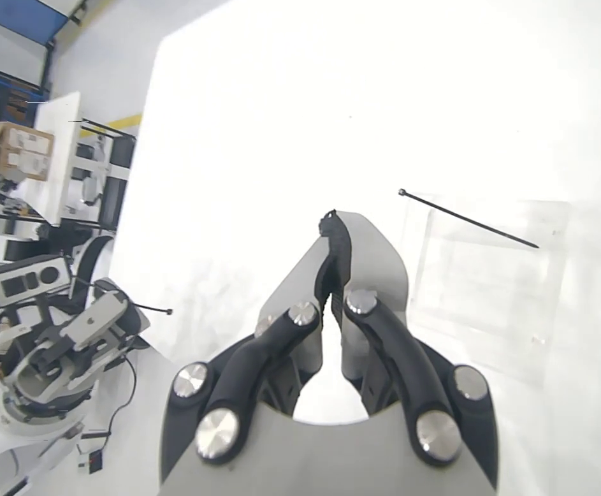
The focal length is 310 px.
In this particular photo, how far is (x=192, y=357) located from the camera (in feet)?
1.41

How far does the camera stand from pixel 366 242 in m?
0.10

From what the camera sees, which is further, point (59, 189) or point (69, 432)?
point (59, 189)

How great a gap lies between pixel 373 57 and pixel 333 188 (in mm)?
137

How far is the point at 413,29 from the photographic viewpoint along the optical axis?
247mm

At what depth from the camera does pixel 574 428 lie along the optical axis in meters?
0.15

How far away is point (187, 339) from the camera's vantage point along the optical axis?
0.45 meters

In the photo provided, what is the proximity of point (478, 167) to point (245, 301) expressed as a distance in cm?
29.1

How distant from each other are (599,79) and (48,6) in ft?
16.20

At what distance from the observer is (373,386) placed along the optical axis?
0.262 ft

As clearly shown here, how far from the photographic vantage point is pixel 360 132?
11.00 inches

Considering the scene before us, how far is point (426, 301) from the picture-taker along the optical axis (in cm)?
22.1

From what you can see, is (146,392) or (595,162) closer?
(595,162)

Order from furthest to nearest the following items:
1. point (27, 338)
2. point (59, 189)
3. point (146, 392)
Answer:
point (146, 392)
point (59, 189)
point (27, 338)

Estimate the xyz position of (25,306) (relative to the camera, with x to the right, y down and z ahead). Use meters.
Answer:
(-0.260, 0.056, 0.314)

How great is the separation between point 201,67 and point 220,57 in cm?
5.6

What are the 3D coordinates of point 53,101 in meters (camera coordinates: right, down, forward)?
(-1.241, -0.751, 1.610)
